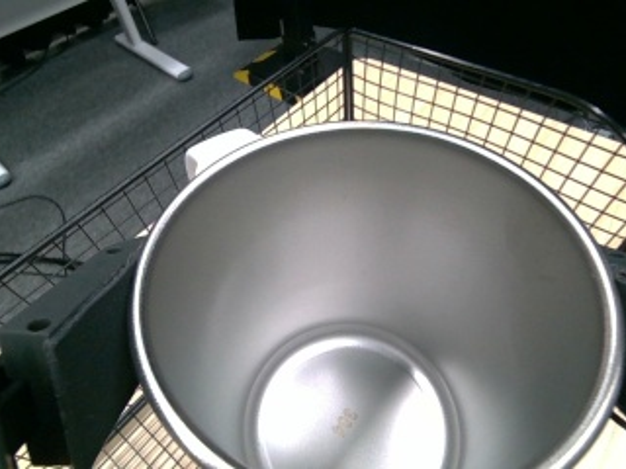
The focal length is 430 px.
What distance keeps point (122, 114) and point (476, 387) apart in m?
1.810

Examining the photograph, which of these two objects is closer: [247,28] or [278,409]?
[278,409]

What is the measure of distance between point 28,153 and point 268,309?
1796 mm

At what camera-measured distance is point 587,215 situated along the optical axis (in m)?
0.368

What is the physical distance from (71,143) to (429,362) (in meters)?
1.756

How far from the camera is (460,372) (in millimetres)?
103

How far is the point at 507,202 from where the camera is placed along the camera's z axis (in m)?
0.092

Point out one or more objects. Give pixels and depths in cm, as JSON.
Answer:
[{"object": "cup", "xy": [376, 315], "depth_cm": 12.2}]

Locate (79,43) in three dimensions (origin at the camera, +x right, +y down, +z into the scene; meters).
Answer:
(-1.118, -0.912, 2.039)

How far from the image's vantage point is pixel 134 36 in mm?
1846

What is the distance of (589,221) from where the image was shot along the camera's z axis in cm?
36.4

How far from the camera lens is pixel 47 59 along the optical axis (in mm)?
1974

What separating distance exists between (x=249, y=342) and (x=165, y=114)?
169.2 centimetres

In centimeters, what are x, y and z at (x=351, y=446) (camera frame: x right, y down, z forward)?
(0.9, 5.1, 10.2)

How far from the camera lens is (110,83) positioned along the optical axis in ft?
5.902

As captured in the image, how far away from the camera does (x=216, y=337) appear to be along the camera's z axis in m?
0.098

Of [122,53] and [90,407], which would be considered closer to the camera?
[90,407]
